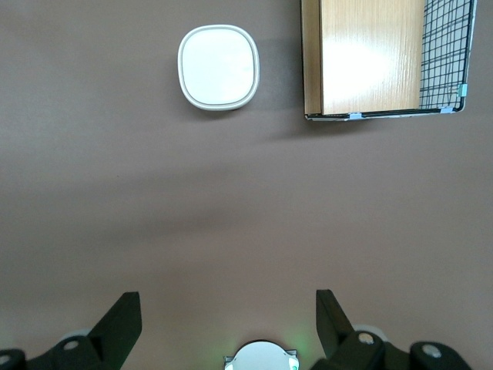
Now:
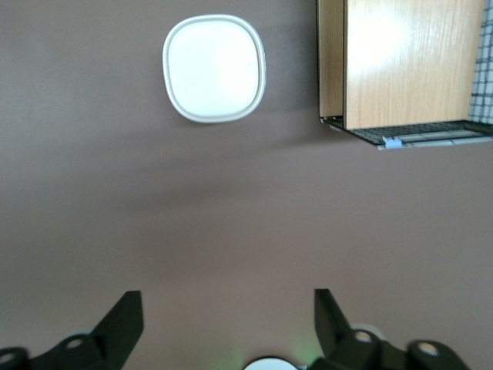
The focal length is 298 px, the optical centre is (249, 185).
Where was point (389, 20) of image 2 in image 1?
[353, 30]
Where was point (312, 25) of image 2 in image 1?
[298, 39]
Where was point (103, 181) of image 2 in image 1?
[117, 168]
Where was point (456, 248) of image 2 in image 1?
[426, 234]
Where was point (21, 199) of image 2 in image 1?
[42, 183]
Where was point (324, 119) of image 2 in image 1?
[308, 115]
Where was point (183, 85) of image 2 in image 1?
[193, 79]
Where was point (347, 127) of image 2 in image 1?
[324, 113]
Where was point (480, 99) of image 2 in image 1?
[426, 91]
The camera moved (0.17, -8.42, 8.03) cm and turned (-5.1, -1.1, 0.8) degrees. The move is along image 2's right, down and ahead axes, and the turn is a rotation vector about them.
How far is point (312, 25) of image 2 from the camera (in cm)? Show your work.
Match in image 1: (298, 39)
Lens distortion: small
Corrected for the turn = (298, 39) rotated by (5.1, 1.1, -0.8) degrees = (304, 3)
Parallax in y = 3 − 25 = -22 px
Pixels from centre = 3 − 185 = -182 px
Depth = (focal length × move down − pixels from centre × move ahead) ÷ parallax = (298 × (-8.42) − (-182) × 8.03) ÷ (-22) = (-2509.16 − (-1461.46)) ÷ (-22) = -1047.7 ÷ (-22) = 47.6 cm
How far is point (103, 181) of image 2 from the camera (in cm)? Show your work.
Match in image 1: (117, 168)
Lens distortion: small
Corrected for the turn = (117, 168) rotated by (5.1, 1.1, -0.8) degrees = (122, 143)
Parallax in y = 143 − 181 = -38 px
Pixels from centre = 143 − 185 = -42 px
Depth = (focal length × move down − pixels from centre × move ahead) ÷ parallax = (298 × (-8.42) − (-42) × 8.03) ÷ (-38) = (-2509.16 − (-337.26)) ÷ (-38) = -2171.9 ÷ (-38) = 57.2 cm
